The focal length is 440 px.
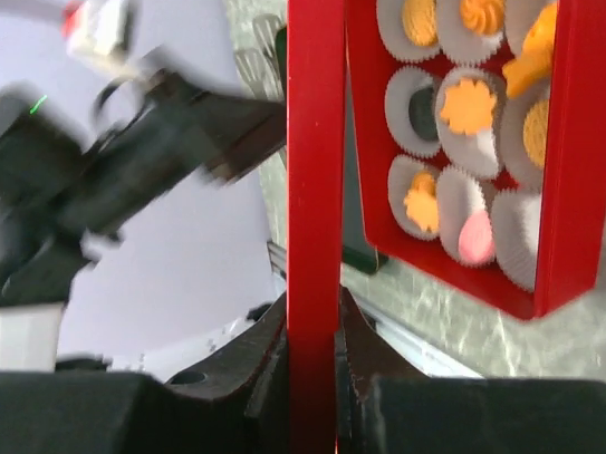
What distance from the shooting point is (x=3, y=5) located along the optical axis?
2.234 feet

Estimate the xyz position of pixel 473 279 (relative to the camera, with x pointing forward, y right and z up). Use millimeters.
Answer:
(345, 138, -42)

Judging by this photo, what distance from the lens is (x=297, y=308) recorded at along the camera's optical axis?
0.098 meters

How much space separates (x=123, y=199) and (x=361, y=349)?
0.303 m

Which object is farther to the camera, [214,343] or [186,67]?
[214,343]

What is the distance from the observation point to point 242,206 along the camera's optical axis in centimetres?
90.0

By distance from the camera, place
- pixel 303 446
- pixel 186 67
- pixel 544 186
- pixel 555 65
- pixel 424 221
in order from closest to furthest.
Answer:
pixel 303 446 → pixel 555 65 → pixel 544 186 → pixel 424 221 → pixel 186 67

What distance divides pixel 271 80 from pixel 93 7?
15.51 inches

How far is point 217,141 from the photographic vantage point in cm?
31.4

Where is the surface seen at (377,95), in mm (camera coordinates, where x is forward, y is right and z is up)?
(395, 68, 119)

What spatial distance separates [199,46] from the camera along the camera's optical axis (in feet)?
2.644

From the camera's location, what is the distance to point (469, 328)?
42.7 centimetres

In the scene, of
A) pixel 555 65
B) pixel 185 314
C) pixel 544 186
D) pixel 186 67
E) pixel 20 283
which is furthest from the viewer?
pixel 185 314

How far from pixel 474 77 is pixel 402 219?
0.511 feet

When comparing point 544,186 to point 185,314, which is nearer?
point 544,186

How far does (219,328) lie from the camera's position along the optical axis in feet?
3.063

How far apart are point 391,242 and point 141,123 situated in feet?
0.801

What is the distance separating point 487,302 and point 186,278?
674 mm

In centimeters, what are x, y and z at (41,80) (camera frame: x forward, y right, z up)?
(72.2, -41.1, 23.0)

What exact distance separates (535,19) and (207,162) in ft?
0.773

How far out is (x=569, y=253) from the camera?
258 millimetres

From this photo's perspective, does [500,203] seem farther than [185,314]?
No

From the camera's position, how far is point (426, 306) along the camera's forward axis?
485 mm
